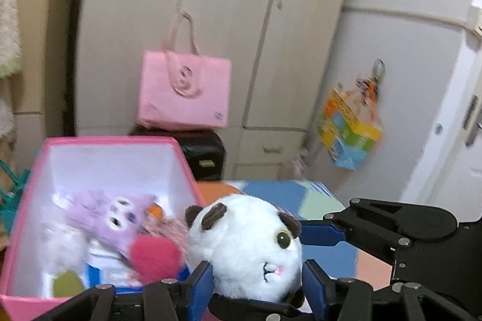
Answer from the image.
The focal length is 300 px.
### If you measured from the camera, would the black case or the round white plush toy at <251, 243> be closer? Reply in plain English.
For the black case versus the round white plush toy at <251, 243>, closer to the camera is the round white plush toy.

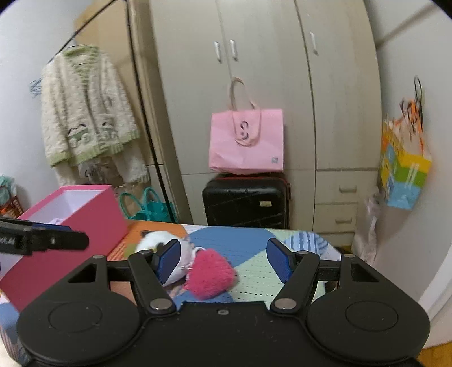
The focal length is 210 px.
### If you measured from the camera, would the pink bag or the pink fluffy pompom be closer? Reply in plain English.
For the pink bag versus the pink fluffy pompom, closer to the camera is the pink fluffy pompom.

